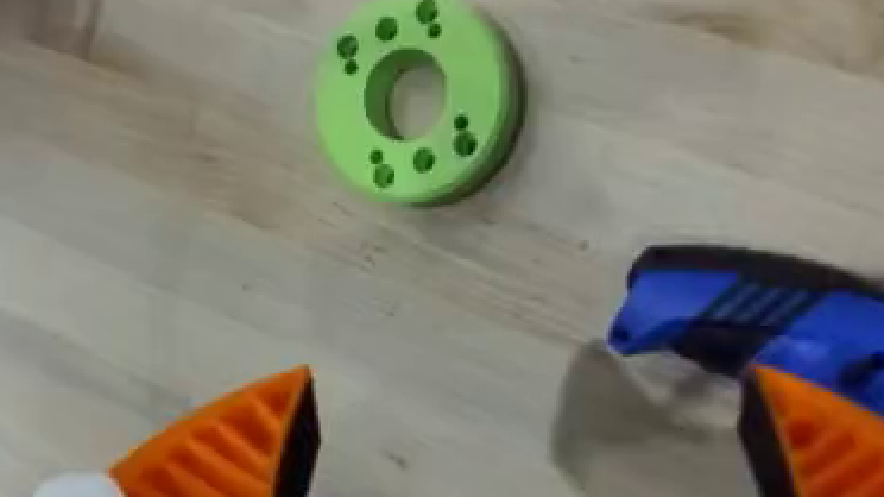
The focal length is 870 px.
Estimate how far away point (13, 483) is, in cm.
46.4
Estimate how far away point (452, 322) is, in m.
0.379
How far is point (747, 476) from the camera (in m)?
0.342
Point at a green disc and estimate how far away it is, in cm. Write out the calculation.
Pixel: (417, 27)
Opposite edges: (314, 97), (519, 97)
Size in pixels = 519 - 314 = 205 px
True size: about 9.0 cm
Depth = focal length * true size / size in pixels = 870 * 9.0 / 205 = 38.2 cm
